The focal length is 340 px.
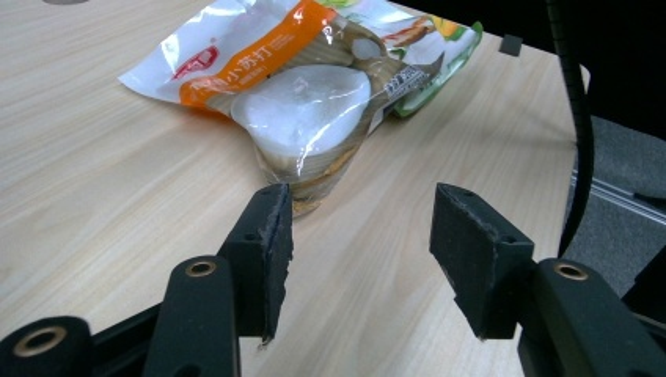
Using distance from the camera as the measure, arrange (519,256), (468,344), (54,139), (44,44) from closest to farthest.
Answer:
1. (519,256)
2. (468,344)
3. (54,139)
4. (44,44)

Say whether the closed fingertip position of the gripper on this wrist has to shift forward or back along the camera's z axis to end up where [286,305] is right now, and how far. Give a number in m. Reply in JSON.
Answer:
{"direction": "forward", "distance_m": 0.055}

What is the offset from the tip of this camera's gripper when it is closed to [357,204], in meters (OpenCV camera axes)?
(0.005, 0.003, 0.100)

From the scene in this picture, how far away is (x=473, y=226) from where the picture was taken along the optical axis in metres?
0.08

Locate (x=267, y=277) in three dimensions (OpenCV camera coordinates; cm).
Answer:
(-1.4, 1.9, 7.4)

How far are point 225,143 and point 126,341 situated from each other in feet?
0.63

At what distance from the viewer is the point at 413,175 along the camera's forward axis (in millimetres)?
234

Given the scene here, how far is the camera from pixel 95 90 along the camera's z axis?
10.44 inches

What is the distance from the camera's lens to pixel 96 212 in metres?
0.19

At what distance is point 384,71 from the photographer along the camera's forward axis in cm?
22.3

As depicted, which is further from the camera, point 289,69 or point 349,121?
point 289,69

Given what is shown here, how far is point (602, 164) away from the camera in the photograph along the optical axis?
123.0cm

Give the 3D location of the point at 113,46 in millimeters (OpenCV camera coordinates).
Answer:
(-200, -130, 308)

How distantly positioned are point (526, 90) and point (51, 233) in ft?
1.25

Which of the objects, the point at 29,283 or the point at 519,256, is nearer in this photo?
the point at 519,256

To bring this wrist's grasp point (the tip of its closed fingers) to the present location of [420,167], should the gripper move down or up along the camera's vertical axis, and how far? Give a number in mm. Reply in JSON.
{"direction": "up", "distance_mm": 23}

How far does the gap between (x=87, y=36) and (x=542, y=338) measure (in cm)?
40.5

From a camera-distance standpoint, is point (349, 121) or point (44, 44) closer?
point (349, 121)

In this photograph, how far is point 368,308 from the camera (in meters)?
0.17

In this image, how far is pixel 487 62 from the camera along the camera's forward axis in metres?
0.35

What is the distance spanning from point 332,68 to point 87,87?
0.20 m

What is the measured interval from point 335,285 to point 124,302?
103 mm

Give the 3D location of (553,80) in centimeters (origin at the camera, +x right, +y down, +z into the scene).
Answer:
(21.9, -10.7, 33.6)

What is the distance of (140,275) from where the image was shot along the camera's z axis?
172mm

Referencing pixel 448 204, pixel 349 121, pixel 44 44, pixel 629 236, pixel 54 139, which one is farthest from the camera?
pixel 629 236

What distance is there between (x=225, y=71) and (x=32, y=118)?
0.452 ft

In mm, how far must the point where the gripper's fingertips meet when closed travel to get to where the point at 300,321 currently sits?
80
